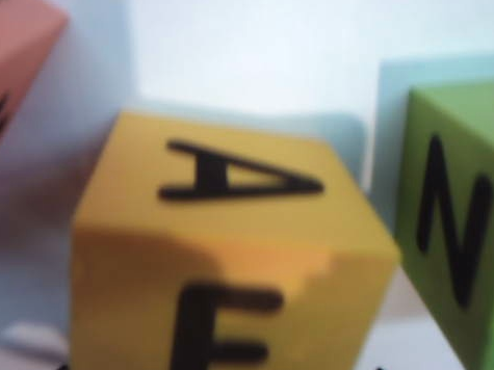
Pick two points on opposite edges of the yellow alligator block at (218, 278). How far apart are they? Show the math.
Actual span ≈ 5.0 cm
Endpoints: (70, 277), (391, 280)
Apparent span = √((391 - 70)² + (280 - 277)²) = 321 px
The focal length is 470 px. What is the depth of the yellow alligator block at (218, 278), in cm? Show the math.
Distance = focal length × actual span / apparent span = 470 × 5.0 / 321 = 7.3 cm
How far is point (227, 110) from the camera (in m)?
0.11
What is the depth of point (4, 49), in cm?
6.9
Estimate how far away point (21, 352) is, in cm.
14.1
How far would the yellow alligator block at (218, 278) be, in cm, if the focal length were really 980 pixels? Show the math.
Distance = focal length × actual span / apparent span = 980 × 5.0 / 321 = 15.3 cm
